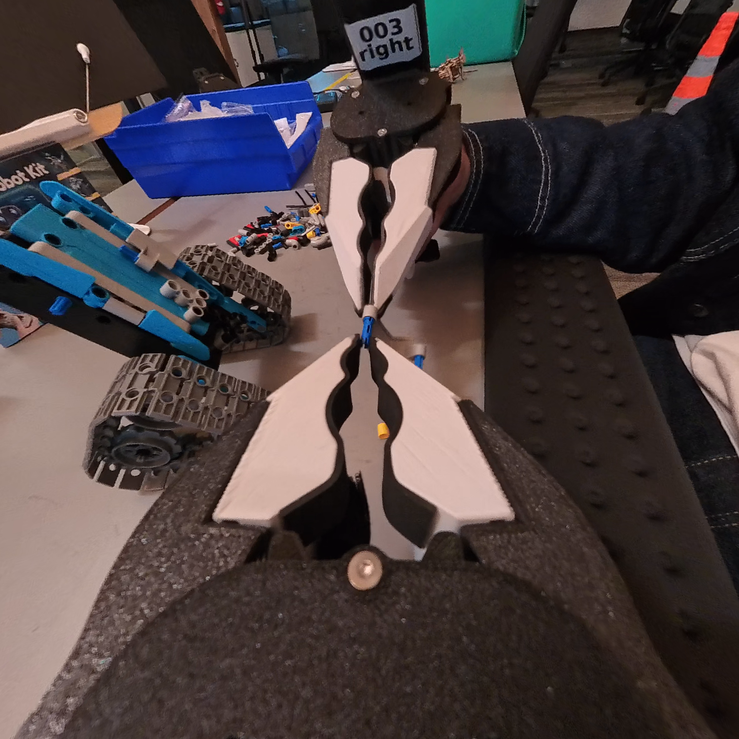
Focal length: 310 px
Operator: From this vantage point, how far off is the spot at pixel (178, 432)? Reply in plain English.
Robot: The spot at pixel (178, 432) appears at a camera distance of 201 millimetres.
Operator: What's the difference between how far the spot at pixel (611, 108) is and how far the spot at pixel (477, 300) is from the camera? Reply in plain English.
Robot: Subtracting the depth of the spot at pixel (477, 300) from that of the spot at pixel (611, 108) gives 2410 millimetres.
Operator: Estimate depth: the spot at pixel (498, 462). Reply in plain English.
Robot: The spot at pixel (498, 462) appears at a camera distance of 75 millimetres.
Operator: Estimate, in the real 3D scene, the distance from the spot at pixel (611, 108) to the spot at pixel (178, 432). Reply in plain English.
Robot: As the crow flies, the spot at pixel (611, 108) to the spot at pixel (178, 432) is 4064 millimetres.
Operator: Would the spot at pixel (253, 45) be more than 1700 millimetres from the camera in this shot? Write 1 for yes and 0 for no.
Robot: 1
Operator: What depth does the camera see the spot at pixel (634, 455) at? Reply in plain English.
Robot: The z-distance from the camera to the spot at pixel (634, 455) is 165 millimetres.
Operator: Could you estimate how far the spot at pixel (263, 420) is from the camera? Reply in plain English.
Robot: The picture puts the spot at pixel (263, 420) at a depth of 87 millimetres.
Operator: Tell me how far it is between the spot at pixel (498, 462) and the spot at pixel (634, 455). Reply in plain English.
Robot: Straight-line distance, the spot at pixel (498, 462) to the spot at pixel (634, 455): 144 millimetres.
